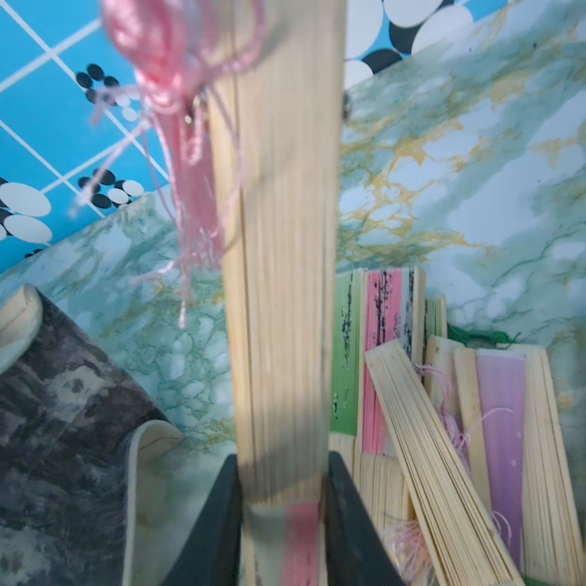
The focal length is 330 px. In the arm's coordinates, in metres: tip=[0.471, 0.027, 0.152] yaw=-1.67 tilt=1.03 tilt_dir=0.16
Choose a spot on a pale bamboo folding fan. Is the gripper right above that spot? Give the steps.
Pale bamboo folding fan: pixel (281, 255)
Going straight down, the gripper lands at: (268, 474)
Gap right in the picture ≈ 0.025 m
Gap up in the picture ≈ 0.035 m
Picture right, in the arm's axes = (cos(yaw), sin(yaw)) = (cos(-1.67), sin(-1.67)) = (-0.099, -0.995)
Picture up, in the arm's axes = (-sin(yaw), cos(yaw)) = (0.995, -0.099)
Move = gap right · picture right + gap up · picture up = 0.025 · (-0.099, -0.995) + 0.035 · (0.995, -0.099) = (0.032, -0.028) m
Goal = tip + move = (0.471, 0.027) + (0.032, -0.028) = (0.503, -0.001) m
Distance to move = √(0.032² + (-0.028)²) = 0.043 m
Lined up (within 0.02 m)? 0.043 ≥ 0.02, so no
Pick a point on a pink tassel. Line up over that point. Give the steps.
Pink tassel: pixel (183, 128)
Going straight down, the gripper lands at: (268, 474)
Gap right in the picture ≈ 0.015 m, ignoring height (the point only appears left of the landing spot because of the viewpoint)
Gap up in the picture ≈ 0.048 m
Picture right, in the arm's axes = (cos(yaw), sin(yaw)) = (cos(-1.67), sin(-1.67)) = (-0.099, -0.995)
Picture up, in the arm's axes = (-sin(yaw), cos(yaw)) = (0.995, -0.099)
Move = gap right · picture right + gap up · picture up = 0.015 · (-0.099, -0.995) + 0.048 · (0.995, -0.099) = (0.046, -0.020) m
Goal = tip + move = (0.471, 0.027) + (0.046, -0.020) = (0.517, 0.007) m
Distance to move = √(0.046² + (-0.020)²) = 0.050 m
Lined up before moving (within 0.02 m)? 0.050 ≥ 0.02, so no
